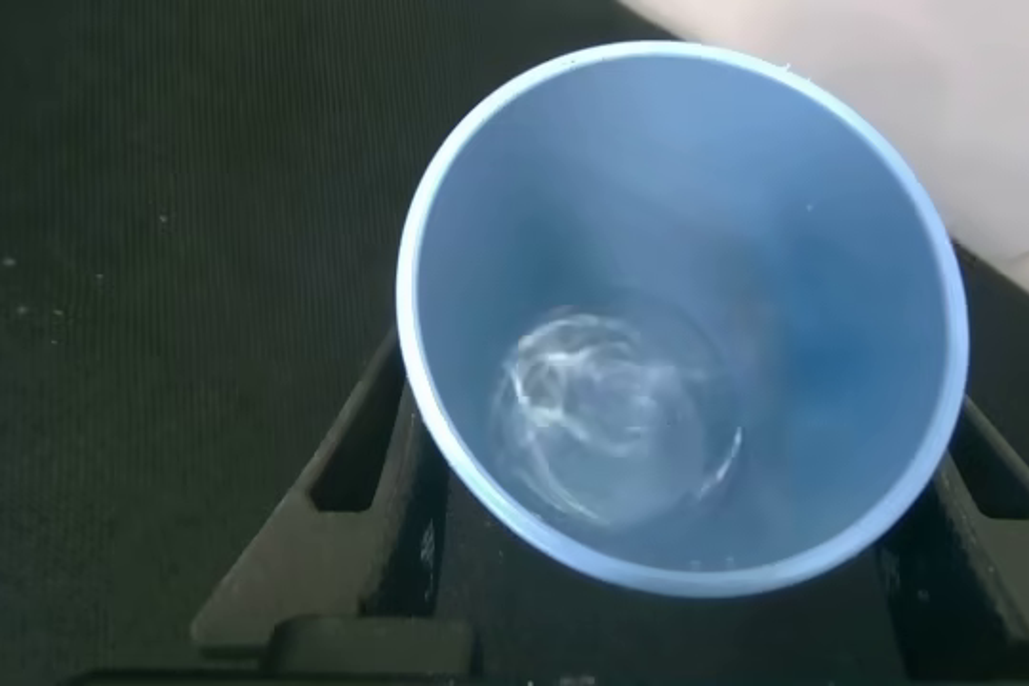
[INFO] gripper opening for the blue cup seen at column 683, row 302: 7.1cm.
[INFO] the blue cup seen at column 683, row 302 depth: 12.9cm.
